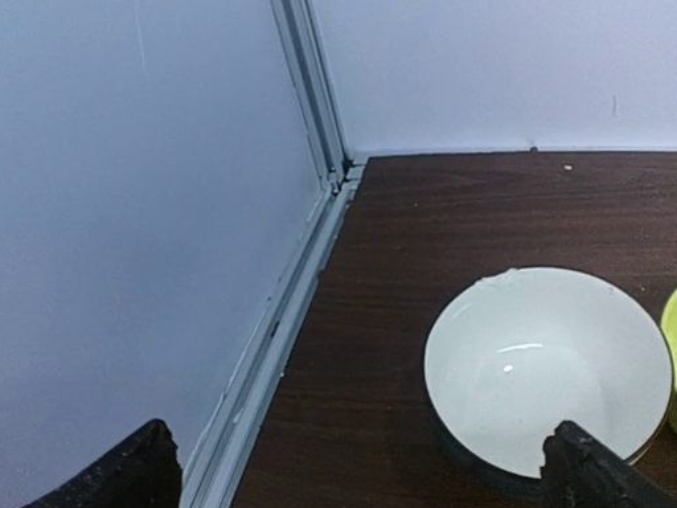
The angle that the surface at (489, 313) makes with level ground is 66 deg.
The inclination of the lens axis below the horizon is 39 deg.
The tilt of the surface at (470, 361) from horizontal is 69 deg.
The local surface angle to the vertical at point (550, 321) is 18 deg.
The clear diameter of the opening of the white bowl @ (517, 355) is 10.1cm.
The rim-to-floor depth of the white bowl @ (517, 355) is 5.1cm.
